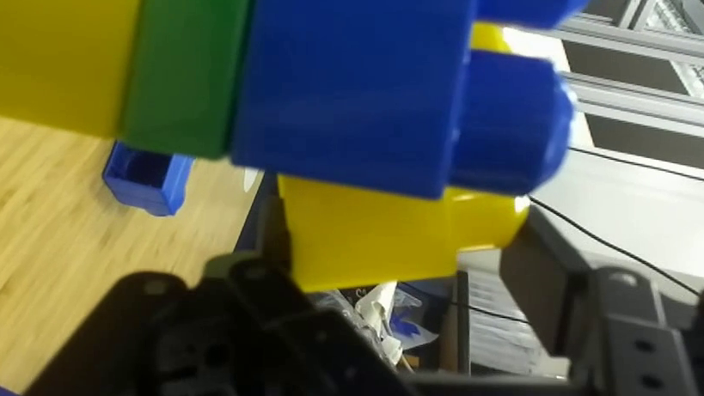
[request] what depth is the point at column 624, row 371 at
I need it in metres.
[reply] The camera is 0.095 m from the point at column 624, row 371.
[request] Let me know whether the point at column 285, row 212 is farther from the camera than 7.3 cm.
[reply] Yes.
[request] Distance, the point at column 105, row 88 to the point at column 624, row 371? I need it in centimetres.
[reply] Estimated: 9.4 cm.
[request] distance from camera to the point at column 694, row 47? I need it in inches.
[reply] It's 46.1 in away.
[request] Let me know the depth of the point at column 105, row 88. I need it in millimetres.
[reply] Roughly 108 mm from the viewpoint.
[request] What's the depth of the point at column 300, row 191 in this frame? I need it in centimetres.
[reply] 13.8 cm or so.
